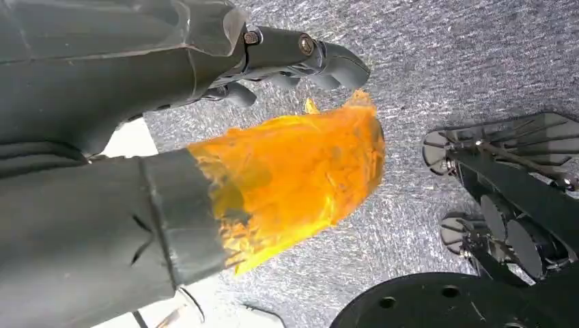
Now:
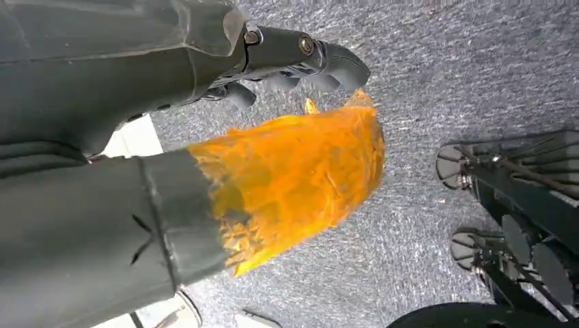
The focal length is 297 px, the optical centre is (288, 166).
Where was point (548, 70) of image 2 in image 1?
[526, 53]
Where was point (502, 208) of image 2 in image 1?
[483, 191]
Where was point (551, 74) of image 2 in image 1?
[529, 57]
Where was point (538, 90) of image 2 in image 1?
[517, 74]
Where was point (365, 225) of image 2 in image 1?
[357, 214]
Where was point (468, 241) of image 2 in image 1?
[457, 226]
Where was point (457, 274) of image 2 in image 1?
[448, 259]
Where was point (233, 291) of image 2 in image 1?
[234, 286]
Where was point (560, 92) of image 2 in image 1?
[538, 75]
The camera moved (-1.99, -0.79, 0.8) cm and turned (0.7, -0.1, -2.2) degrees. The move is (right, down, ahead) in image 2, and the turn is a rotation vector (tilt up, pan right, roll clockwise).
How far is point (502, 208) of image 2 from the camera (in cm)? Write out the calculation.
In image 1: (483, 191)
Lens distortion: small
With the camera's turn undone = (483, 191) rotated by (-0.7, 0.1, 2.2) degrees = (483, 202)
Disparity in x = 483 - 502 = -19 px
Pixels from centre = 483 - 288 = 195 px
Depth = (focal length * move right - pixels from centre * move ahead) / disparity = (297 * (-1.99) - 195 * 0.8) / (-19) = (-591.03 - 156) / (-19) = -747.03 / (-19) = 39.3 cm
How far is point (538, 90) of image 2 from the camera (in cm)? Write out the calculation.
In image 1: (517, 74)
Lens distortion: small
With the camera's turn undone = (517, 74) rotated by (-0.7, 0.1, 2.2) degrees = (520, 87)
Disparity in x = 520 - 538 = -18 px
Pixels from centre = 520 - 288 = 232 px
Depth = (focal length * move right - pixels from centre * move ahead) / disparity = (297 * (-1.99) - 232 * 0.8) / (-18) = (-591.03 - 185.6) / (-18) = -776.63 / (-18) = 43.1 cm
